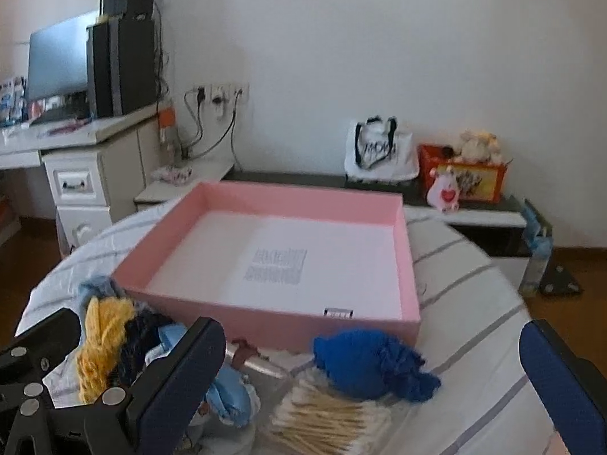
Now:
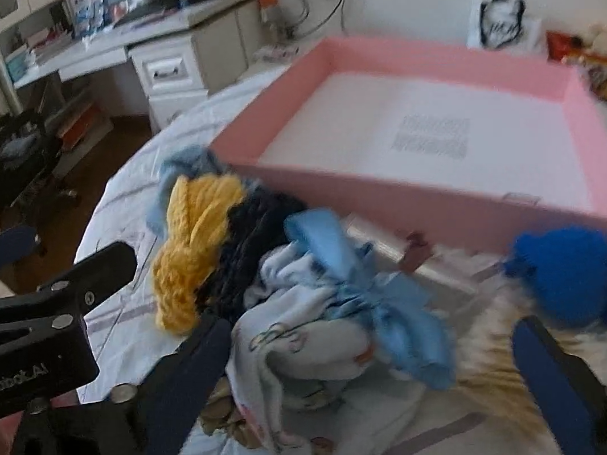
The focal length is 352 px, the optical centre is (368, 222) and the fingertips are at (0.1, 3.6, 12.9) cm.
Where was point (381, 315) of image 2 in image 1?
[209, 385]
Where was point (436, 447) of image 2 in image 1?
out of view
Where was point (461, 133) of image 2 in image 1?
[299, 262]
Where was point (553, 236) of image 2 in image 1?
[340, 337]
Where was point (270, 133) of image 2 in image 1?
[155, 266]
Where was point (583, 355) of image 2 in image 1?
[363, 415]
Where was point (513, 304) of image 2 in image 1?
[313, 384]
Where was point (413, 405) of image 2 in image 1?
[245, 447]
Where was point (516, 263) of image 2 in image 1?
[317, 358]
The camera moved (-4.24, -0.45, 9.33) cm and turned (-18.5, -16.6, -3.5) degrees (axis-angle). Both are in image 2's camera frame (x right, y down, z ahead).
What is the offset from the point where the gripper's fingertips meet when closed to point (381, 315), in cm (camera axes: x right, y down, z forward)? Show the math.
Same point in image 1: (209, 385)
Lens distortion: too large to triangulate
Depth ≈ 11.3 cm
Right of the camera = (x − centre x) × depth ÷ focal length = (381 − 368) × 11.3 ÷ 352 = 0.4 cm
Down from the camera = (y − centre y) × depth ÷ focal length = (315 − 222) × 11.3 ÷ 352 = 3.0 cm
Offset = (right, down, depth) − fingertips = (0.4, 3.0, 11.3) − (0.1, 3.6, 12.9) = (0.3, -0.6, -1.6) cm
Is that point where the fingertips would close? yes
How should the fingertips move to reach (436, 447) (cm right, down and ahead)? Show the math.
Same point in image 1: out of view, so can't triangulate
Depth ≈ 12.8 cm
Right of the camera ≈ 2.9 cm
Down from the camera ≈ 9.8 cm
Offset = (right, down, depth) − fingertips = (2.9, 9.8, 12.8) − (0.1, 3.6, 12.9) = (2.8, 6.2, -0.1) cm
Is that point where the fingertips would close? no
